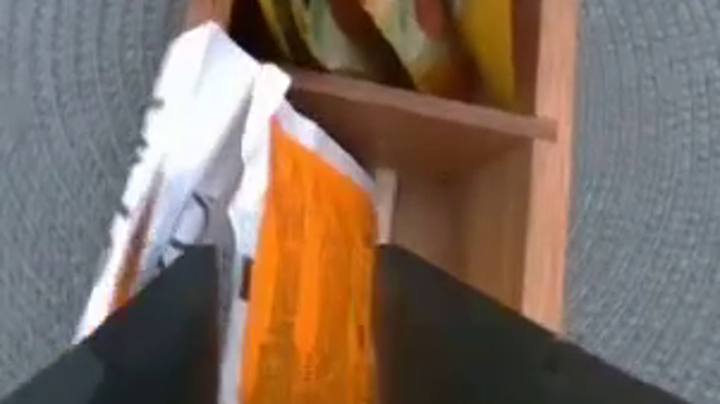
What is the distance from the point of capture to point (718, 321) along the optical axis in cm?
22.1

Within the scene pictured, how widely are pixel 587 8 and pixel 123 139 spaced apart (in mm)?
137

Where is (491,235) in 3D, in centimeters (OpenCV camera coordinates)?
(2.7, 0.7, 17.4)

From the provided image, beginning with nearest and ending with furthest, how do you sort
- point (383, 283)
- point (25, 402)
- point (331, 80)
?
point (25, 402)
point (383, 283)
point (331, 80)

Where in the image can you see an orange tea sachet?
[309, 309]

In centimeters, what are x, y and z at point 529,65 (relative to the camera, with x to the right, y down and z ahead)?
(3.4, -2.8, 16.6)

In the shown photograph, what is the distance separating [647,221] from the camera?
22.1cm

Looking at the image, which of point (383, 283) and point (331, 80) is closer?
point (383, 283)

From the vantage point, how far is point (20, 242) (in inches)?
6.76

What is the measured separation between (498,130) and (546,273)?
0.029 metres

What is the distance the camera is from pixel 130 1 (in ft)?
0.630

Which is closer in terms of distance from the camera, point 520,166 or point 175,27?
point 520,166

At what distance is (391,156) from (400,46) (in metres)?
0.032

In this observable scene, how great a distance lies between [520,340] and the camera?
80 mm

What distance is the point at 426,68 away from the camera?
0.520 feet

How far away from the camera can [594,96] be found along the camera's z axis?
225 mm

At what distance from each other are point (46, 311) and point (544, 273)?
10.8cm

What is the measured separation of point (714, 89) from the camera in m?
0.237
